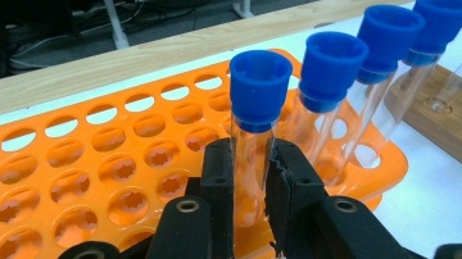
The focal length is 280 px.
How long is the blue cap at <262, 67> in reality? I'd guess 0.019 m.
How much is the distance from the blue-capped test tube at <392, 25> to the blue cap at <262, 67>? Roughly 0.045 m in a straight line.
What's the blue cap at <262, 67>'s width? Somewhere near 0.012 m.
